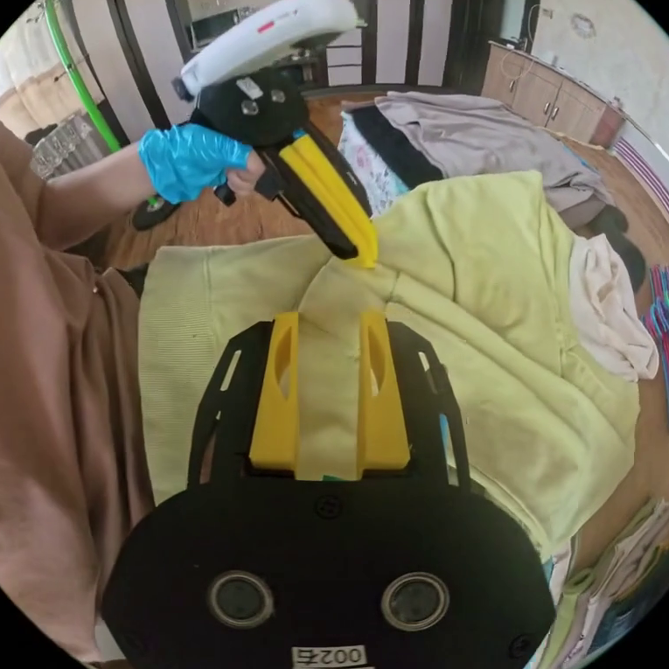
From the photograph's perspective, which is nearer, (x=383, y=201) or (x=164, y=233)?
(x=383, y=201)

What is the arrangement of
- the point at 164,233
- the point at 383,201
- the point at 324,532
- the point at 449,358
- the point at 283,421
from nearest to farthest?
1. the point at 324,532
2. the point at 283,421
3. the point at 449,358
4. the point at 383,201
5. the point at 164,233

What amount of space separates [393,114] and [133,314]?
0.70 m

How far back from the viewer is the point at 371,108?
50.9cm

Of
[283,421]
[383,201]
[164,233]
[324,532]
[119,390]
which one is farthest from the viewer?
[164,233]

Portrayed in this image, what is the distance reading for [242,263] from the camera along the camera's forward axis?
229mm

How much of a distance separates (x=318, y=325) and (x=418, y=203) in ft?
0.85

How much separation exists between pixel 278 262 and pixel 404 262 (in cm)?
14.4

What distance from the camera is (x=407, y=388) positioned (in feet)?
0.26

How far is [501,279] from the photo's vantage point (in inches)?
11.80

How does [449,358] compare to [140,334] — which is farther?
[449,358]

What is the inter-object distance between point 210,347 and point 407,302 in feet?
0.63

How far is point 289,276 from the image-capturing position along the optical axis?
23.3 cm

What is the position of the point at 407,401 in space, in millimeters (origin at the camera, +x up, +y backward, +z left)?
(-22, -77, -24)

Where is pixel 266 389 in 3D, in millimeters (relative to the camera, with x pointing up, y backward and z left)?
(-18, -78, 22)

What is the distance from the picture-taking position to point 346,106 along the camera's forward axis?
21.57 inches

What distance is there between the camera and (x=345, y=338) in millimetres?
227

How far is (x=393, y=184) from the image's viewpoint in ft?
1.57

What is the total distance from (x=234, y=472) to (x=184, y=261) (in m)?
0.25

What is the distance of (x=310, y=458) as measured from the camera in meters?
0.19

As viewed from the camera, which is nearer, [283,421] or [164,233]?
[283,421]

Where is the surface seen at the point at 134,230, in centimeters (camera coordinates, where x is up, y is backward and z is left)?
(68.9, -124.4, 138.3)
